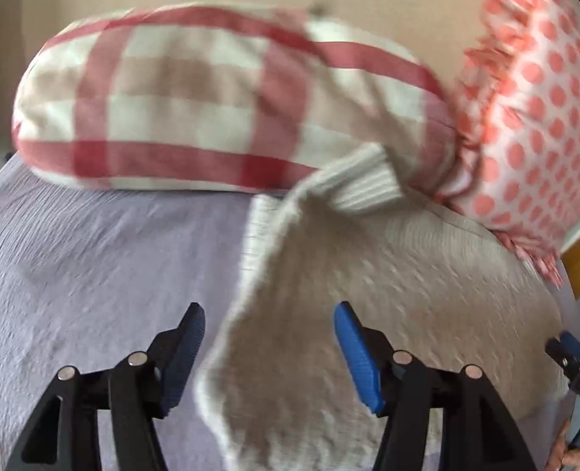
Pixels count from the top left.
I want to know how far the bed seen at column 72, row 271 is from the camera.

5.3 inches

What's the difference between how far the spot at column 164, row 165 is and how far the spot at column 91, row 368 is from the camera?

2.1 inches

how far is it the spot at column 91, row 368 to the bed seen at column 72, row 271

2.8 inches

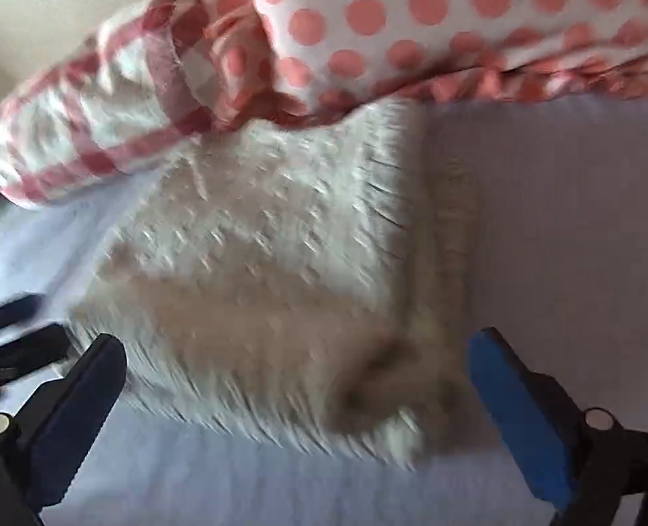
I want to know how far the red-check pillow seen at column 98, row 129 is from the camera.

14.0 inches

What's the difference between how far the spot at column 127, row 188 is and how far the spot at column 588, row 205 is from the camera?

7.7 inches

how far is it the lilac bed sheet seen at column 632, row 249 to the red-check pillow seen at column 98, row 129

17.8 inches

